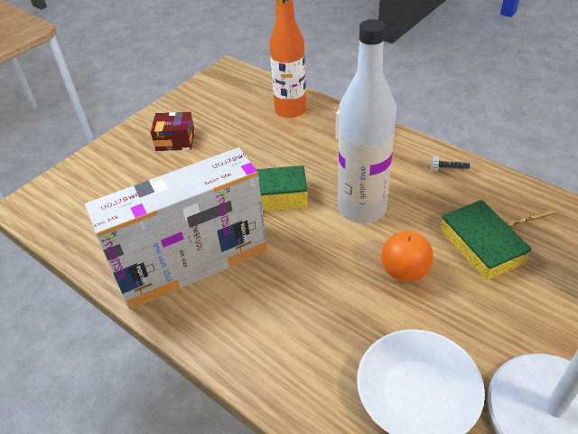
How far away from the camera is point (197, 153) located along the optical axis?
39.59 inches

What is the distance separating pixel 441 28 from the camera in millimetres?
2596

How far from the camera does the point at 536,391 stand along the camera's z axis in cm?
65.4

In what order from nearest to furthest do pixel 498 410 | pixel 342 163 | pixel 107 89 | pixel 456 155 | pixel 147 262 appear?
1. pixel 498 410
2. pixel 147 262
3. pixel 342 163
4. pixel 456 155
5. pixel 107 89

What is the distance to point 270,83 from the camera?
114.6 cm

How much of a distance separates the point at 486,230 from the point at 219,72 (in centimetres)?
64.9

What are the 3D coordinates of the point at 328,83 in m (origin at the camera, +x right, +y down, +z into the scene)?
(0.160, -0.543, 2.335)

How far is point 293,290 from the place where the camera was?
31.01 inches

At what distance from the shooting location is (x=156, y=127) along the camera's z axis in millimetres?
989

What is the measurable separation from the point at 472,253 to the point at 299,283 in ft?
0.79

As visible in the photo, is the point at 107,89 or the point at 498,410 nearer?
the point at 498,410

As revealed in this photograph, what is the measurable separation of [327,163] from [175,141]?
0.27 metres

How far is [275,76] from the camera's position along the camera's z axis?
39.79 inches

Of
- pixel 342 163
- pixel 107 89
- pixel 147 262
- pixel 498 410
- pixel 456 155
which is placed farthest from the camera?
pixel 107 89

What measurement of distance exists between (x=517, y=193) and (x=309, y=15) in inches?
82.04

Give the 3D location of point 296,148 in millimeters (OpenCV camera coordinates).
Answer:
(13, -119, 1000)

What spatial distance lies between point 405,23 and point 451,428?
2224mm

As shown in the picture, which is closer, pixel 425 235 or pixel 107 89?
pixel 425 235

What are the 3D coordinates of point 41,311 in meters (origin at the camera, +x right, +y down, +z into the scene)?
(-0.698, 0.266, 1.615)

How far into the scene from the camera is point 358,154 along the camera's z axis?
0.77m

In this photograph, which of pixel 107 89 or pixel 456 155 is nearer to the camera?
pixel 456 155

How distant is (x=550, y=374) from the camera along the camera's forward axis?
2.189ft

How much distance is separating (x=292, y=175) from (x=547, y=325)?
16.35 inches
